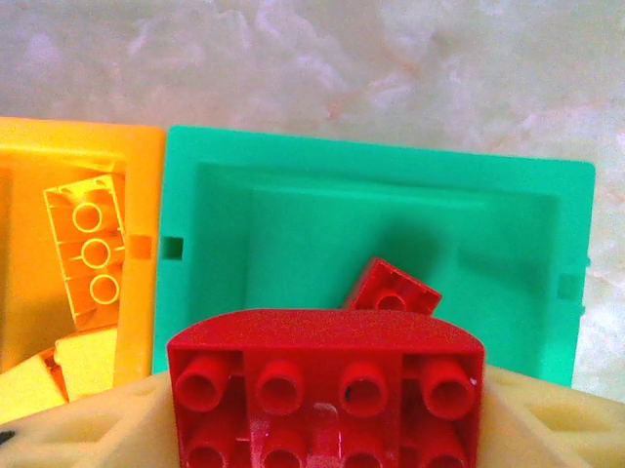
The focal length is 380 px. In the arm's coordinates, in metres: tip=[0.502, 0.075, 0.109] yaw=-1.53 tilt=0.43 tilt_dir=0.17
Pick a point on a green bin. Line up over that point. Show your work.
Green bin: pixel (381, 150)
Going straight down, the gripper lands at: (322, 383)
Offset right in the picture ≈ 0.017 m
Offset up in the picture ≈ 0.060 m
Picture right, in the arm's axes = (cos(yaw), sin(yaw)) = (cos(-1.53), sin(-1.53)) = (0.041, -0.999)
Picture up, in the arm's axes = (-sin(yaw), cos(yaw)) = (0.999, 0.041)
Move = offset right * picture right + offset up * picture up = 0.017 * (0.041, -0.999) + 0.060 * (0.999, 0.041) = (0.061, -0.015) m
Goal = tip + move = (0.502, 0.075) + (0.061, -0.015) = (0.563, 0.060) m
Length of the move = sqrt(0.061^2 + (-0.015)^2) = 0.063 m
Lined up before the move (within 0.02 m)? 0.063 >= 0.02, so no
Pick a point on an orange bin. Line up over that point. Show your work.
Orange bin: pixel (79, 128)
Going straight down, the gripper lands at: (322, 383)
Offset right in the picture ≈ -0.069 m
Offset up in the picture ≈ 0.069 m
Picture right, in the arm's axes = (cos(yaw), sin(yaw)) = (cos(-1.53), sin(-1.53)) = (0.041, -0.999)
Picture up, in the arm's axes = (-sin(yaw), cos(yaw)) = (0.999, 0.041)
Move = offset right * picture right + offset up * picture up = -0.069 * (0.041, -0.999) + 0.069 * (0.999, 0.041) = (0.066, 0.072) m
Goal = tip + move = (0.502, 0.075) + (0.066, 0.072) = (0.568, 0.147) m
Length of the move = sqrt(0.066^2 + 0.072^2) = 0.098 m
Lined up before the move (within 0.02 m)? 0.098 >= 0.02, so no
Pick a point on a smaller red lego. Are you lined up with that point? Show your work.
Smaller red lego: pixel (393, 289)
Going straight down, the gripper lands at: (322, 383)
Offset right in the picture ≈ 0.027 m
Offset up in the picture ≈ 0.013 m
Picture right, in the arm's axes = (cos(yaw), sin(yaw)) = (cos(-1.53), sin(-1.53)) = (0.041, -0.999)
Picture up, in the arm's axes = (-sin(yaw), cos(yaw)) = (0.999, 0.041)
Move = offset right * picture right + offset up * picture up = 0.027 * (0.041, -0.999) + 0.013 * (0.999, 0.041) = (0.014, -0.026) m
Goal = tip + move = (0.502, 0.075) + (0.014, -0.026) = (0.516, 0.049) m
Length of the move = sqrt(0.014^2 + (-0.026)^2) = 0.030 m
Lined up (within 0.02 m)? 0.030 >= 0.02, so no
